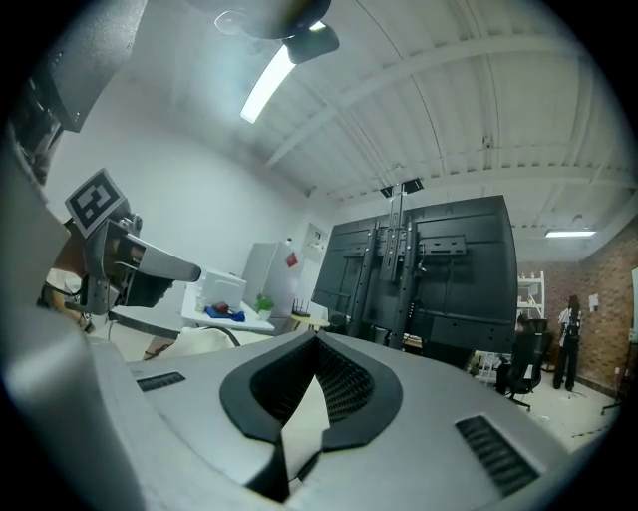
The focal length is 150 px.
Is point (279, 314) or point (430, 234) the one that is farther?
point (279, 314)

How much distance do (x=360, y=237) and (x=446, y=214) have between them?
0.56 metres

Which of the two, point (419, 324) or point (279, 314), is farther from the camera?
point (279, 314)

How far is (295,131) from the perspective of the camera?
5.687 feet

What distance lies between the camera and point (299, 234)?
2.55m

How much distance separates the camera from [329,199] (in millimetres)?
3035

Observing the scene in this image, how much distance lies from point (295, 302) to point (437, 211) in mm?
2135

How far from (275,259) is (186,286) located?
3.242 feet

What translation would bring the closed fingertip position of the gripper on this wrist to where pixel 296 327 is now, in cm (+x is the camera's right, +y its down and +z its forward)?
(-30.0, 97.7, 189.2)

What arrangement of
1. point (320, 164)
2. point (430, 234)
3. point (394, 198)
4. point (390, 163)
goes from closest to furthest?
point (430, 234) → point (394, 198) → point (390, 163) → point (320, 164)

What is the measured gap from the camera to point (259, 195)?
213.6 cm

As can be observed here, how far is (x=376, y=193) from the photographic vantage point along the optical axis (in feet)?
8.30

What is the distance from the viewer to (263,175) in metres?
2.18

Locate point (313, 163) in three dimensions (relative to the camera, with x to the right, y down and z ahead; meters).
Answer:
(-0.080, -1.524, 2.296)

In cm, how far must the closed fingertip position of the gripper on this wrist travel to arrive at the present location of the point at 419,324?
67.0

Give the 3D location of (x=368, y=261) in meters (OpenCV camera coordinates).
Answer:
(0.257, 0.038, 0.756)

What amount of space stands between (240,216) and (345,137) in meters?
1.78

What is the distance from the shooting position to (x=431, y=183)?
1845 mm

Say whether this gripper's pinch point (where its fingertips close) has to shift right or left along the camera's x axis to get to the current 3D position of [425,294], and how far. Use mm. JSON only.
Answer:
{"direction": "right", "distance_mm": 486}

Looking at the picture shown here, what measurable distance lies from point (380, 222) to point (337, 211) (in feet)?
7.74

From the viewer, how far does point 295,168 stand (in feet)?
8.17

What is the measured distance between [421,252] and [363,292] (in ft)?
1.08

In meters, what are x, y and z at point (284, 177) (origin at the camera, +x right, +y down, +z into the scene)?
(-0.589, -1.353, 2.441)

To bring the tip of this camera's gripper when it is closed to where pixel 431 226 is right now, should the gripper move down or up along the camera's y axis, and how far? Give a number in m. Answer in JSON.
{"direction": "up", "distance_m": 0.204}

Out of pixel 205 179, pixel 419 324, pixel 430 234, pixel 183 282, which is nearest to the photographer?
pixel 419 324

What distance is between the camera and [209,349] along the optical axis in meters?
0.18
